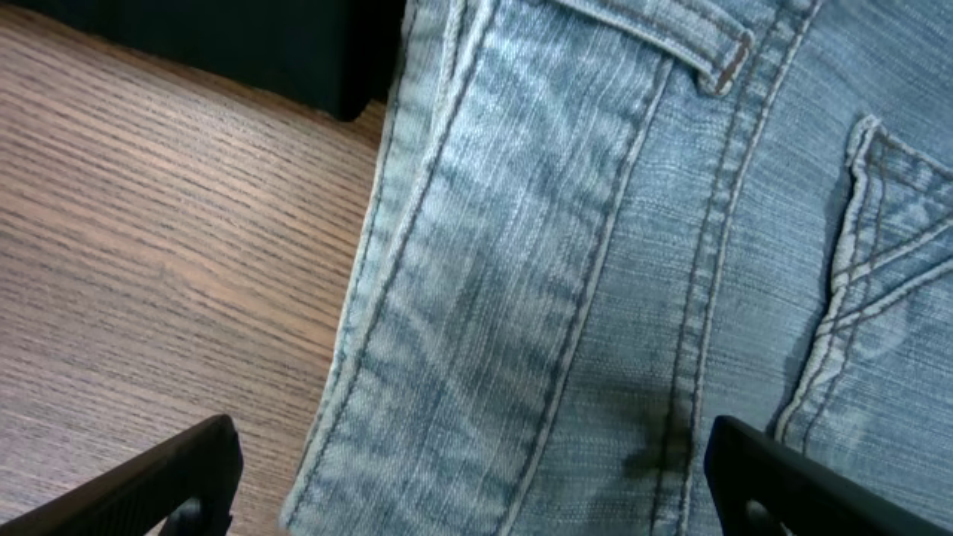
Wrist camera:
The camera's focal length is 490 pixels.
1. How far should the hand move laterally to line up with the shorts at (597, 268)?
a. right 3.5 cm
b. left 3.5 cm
a
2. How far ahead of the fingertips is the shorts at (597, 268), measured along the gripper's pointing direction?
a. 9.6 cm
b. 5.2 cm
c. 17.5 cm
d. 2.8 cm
b
